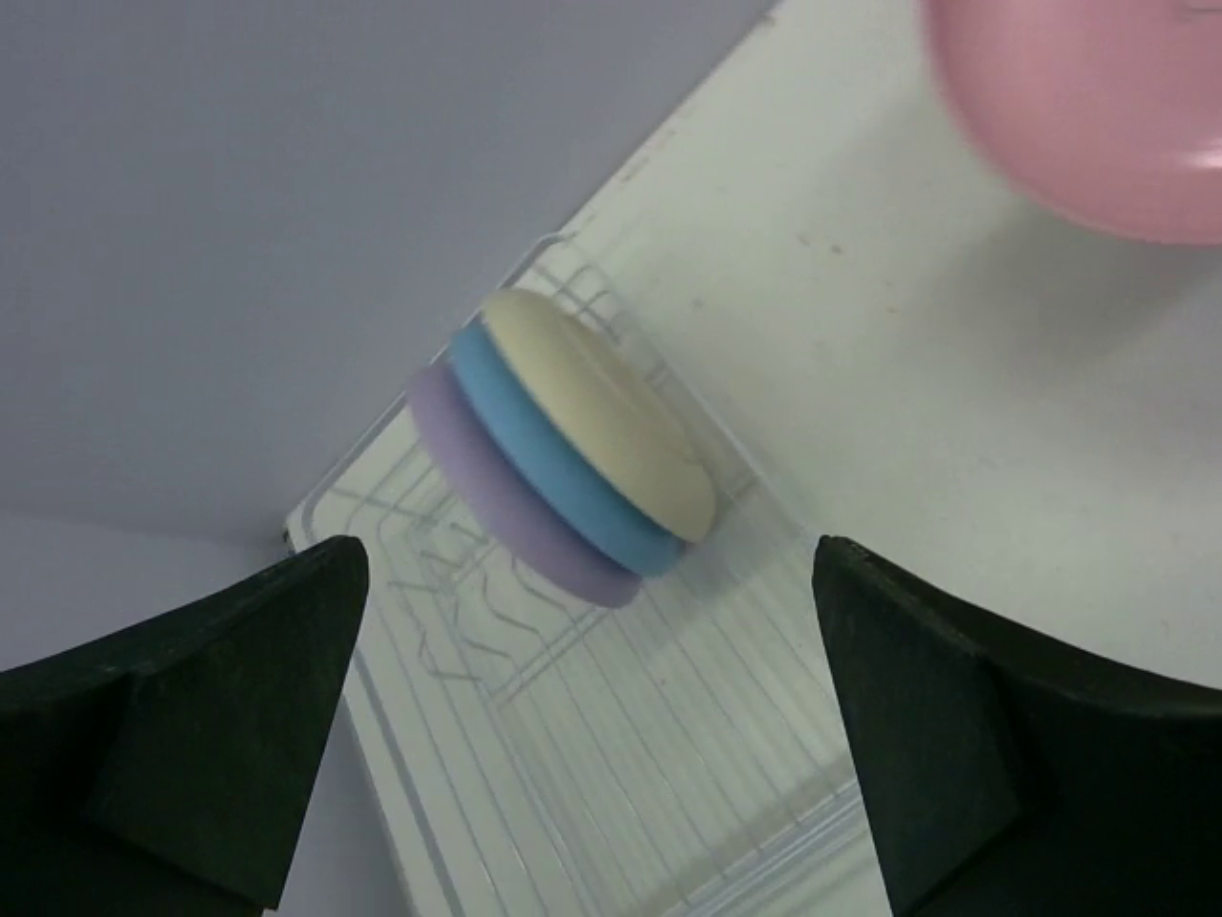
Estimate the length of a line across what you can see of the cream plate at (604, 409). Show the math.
Physical span ≈ 17.7 cm
Opposite edges: (494, 294), (711, 521)
Apparent span = sqrt((711 - 494)^2 + (521 - 294)^2) = 314 px
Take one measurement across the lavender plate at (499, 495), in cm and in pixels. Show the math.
Physical span ≈ 16.8 cm
Opposite edges: (413, 383), (610, 606)
Apparent span = sqrt((610 - 413)^2 + (606 - 383)^2) = 298 px
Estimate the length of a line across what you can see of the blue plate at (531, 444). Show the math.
Physical span ≈ 17.2 cm
Opposite edges: (451, 344), (659, 572)
Apparent span = sqrt((659 - 451)^2 + (572 - 344)^2) = 309 px
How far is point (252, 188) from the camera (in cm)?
51.0
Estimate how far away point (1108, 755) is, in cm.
6.0
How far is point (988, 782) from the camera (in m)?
0.080
